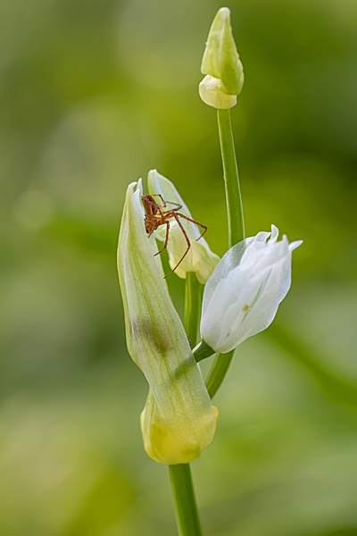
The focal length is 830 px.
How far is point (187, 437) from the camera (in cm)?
8.5
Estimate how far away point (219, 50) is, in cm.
8.0
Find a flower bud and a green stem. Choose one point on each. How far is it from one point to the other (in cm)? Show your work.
Flower bud: pixel (161, 347), depth: about 8.3 cm
Green stem: pixel (233, 228), depth: about 8.3 cm
Gap across the image: about 1.4 cm
Depth gap = 8.3 - 8.3 = 0.0 cm
Straight-line distance = sqrt(gap across the image^2 + depth gap^2) = sqrt(1.4^2 + 0.0^2) = 1.4 cm
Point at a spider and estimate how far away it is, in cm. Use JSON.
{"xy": [163, 220], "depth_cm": 9.6}
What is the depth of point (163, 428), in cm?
8.5
